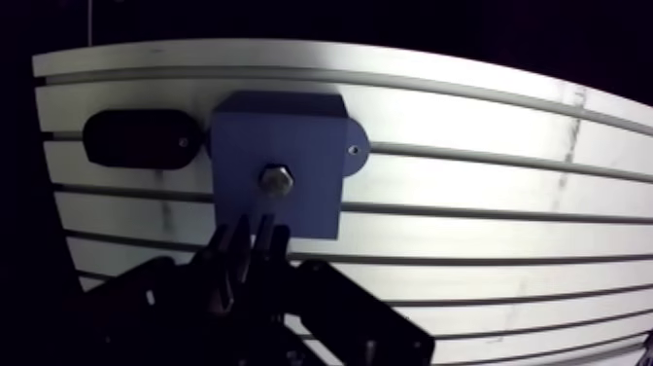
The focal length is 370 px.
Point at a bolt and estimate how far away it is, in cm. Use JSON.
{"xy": [275, 181], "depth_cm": 20.3}
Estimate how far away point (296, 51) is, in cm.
24.2
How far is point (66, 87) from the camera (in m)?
0.247
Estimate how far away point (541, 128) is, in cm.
26.2
